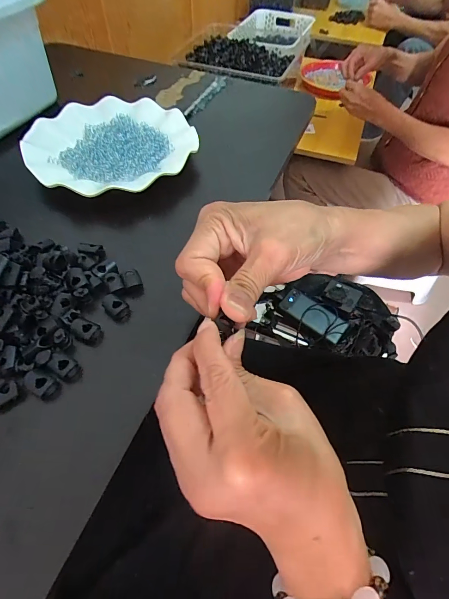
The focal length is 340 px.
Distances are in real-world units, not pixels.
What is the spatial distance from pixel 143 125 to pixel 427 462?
432 mm

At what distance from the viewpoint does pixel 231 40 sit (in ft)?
3.073

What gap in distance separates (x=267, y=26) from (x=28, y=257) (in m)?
1.228

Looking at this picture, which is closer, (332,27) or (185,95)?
(185,95)

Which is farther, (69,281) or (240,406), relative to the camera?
(69,281)

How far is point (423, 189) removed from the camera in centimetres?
83.7

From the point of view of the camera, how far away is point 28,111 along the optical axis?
466 mm

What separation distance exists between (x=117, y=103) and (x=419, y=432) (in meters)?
0.467

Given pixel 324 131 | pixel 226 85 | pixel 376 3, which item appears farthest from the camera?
pixel 376 3

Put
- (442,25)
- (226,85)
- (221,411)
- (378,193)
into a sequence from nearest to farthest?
(221,411) < (226,85) < (378,193) < (442,25)

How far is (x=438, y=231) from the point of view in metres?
0.333

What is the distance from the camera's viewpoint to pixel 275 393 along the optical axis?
0.594 ft

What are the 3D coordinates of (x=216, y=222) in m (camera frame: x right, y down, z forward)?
(-0.005, -0.050, 0.218)

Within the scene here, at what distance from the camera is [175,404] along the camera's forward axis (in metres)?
0.164

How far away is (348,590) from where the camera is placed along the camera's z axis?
0.164 m

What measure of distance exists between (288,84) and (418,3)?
0.903 m

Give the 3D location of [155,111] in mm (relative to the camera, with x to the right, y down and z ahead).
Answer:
(-86, -235, 422)

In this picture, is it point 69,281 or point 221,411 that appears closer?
point 221,411

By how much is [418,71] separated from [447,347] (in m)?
0.991

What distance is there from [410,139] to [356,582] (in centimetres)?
86.5

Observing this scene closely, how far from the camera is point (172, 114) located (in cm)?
42.0

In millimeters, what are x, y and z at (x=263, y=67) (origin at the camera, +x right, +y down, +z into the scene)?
(107, -630, 918)

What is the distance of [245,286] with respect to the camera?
0.205m
